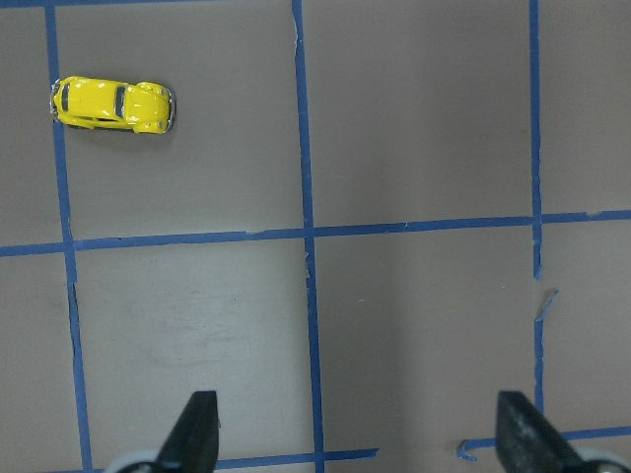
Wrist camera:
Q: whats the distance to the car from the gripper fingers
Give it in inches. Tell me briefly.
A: The fingertips are 15.7 inches from the car.
